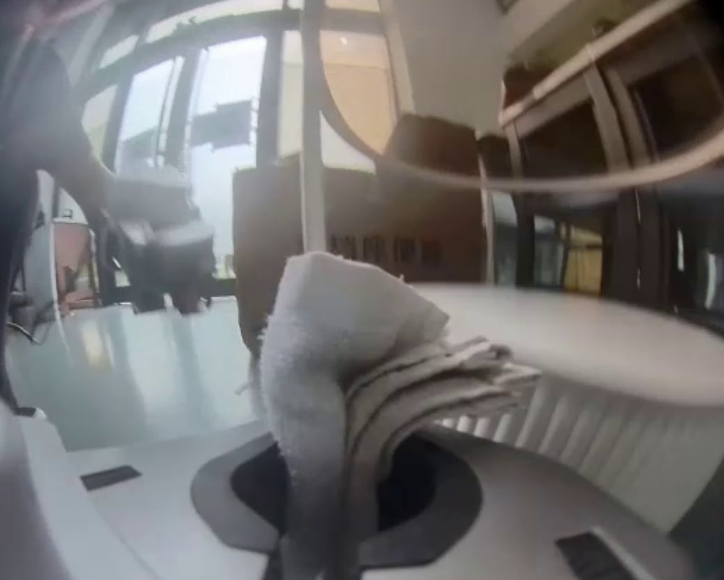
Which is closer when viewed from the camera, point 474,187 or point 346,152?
point 474,187

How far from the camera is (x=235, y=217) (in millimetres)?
452

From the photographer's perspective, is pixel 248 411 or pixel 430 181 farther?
pixel 430 181

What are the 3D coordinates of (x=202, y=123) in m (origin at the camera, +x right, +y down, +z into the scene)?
(-1.193, -1.333, 1.150)

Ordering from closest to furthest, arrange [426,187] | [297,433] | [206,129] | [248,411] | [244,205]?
[297,433] < [248,411] < [244,205] < [426,187] < [206,129]

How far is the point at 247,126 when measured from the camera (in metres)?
1.240

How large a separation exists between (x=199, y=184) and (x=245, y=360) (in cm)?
154.2

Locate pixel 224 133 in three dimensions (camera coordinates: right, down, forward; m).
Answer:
(-0.994, -1.207, 1.211)

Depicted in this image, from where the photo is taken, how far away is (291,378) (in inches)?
2.30

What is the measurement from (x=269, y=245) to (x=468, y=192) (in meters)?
0.593

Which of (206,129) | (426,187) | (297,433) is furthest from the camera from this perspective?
(206,129)

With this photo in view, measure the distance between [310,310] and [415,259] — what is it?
54.1cm

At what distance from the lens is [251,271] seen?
0.472 meters

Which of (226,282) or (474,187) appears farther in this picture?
(226,282)

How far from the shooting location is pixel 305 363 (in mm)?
60

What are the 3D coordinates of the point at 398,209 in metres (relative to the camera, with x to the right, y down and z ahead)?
(0.098, -0.212, 0.546)

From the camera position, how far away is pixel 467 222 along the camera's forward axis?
1.988 feet

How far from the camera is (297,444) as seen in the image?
2.24 inches

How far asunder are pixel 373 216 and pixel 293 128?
1.404 metres

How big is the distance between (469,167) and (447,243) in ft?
0.876

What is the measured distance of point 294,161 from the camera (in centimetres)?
47.2

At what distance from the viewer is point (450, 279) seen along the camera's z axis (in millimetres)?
609

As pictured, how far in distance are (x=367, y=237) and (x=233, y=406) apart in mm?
473
